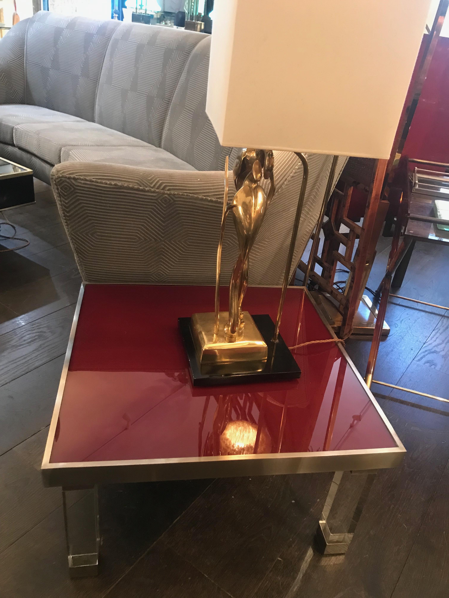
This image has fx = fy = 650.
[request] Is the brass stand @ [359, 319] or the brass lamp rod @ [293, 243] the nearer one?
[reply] the brass lamp rod
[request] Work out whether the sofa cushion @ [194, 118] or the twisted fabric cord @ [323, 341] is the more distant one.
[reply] the sofa cushion
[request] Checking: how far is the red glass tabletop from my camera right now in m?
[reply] 1.17 metres
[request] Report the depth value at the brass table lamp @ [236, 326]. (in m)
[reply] 1.30 metres
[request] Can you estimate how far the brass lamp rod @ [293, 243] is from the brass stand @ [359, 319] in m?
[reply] 0.92 metres
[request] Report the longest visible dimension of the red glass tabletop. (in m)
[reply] 0.60 metres
